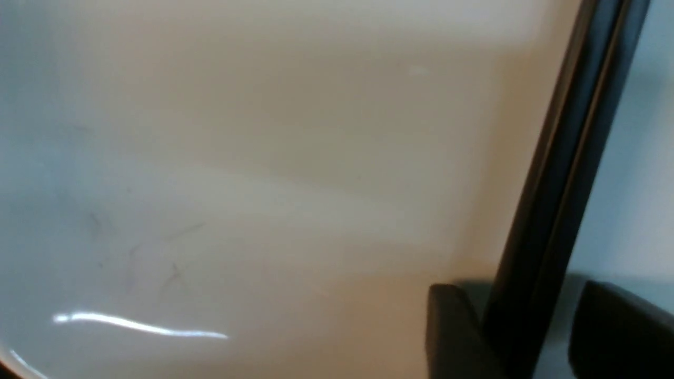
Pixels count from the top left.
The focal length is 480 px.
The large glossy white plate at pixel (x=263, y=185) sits 0.112 m from the camera.
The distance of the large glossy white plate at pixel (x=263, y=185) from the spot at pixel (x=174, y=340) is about 0.051 m.
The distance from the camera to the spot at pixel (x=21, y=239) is 0.112 m.
